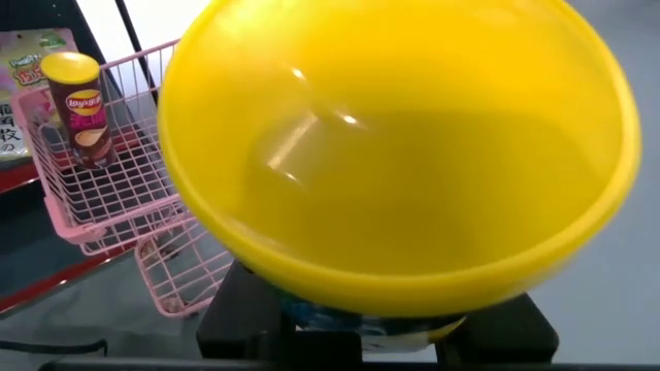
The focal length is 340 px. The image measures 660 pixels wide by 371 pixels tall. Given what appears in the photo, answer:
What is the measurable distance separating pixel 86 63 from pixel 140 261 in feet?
2.27

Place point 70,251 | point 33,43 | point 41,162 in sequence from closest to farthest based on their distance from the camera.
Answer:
point 41,162, point 33,43, point 70,251

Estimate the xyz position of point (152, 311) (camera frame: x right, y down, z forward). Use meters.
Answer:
(-0.542, 0.386, 1.058)

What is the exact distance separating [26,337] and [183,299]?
1.436 ft

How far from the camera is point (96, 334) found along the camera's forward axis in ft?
3.33

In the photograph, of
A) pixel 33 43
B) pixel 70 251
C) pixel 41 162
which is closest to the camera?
pixel 41 162

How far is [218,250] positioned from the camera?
1138 mm

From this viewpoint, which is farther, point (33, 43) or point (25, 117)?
point (33, 43)

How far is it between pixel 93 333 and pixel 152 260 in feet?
0.85

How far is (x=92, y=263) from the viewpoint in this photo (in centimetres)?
102.4

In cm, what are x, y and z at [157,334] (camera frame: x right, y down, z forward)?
(-51.5, 44.7, 103.7)

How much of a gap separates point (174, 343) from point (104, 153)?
26.96 inches

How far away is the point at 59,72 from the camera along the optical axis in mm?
485

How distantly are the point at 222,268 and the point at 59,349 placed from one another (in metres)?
0.48

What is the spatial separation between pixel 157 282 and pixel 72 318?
259 mm

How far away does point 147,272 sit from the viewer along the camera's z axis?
103.1 cm

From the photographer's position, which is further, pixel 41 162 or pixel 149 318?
pixel 149 318

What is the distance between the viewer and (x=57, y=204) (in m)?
0.47

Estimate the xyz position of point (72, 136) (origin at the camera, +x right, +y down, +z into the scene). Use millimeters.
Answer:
(-423, -87, 566)

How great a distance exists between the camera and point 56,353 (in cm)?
95.0

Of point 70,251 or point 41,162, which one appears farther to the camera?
point 70,251

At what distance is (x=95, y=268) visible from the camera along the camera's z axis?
106.1 cm

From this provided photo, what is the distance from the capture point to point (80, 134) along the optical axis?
0.56m
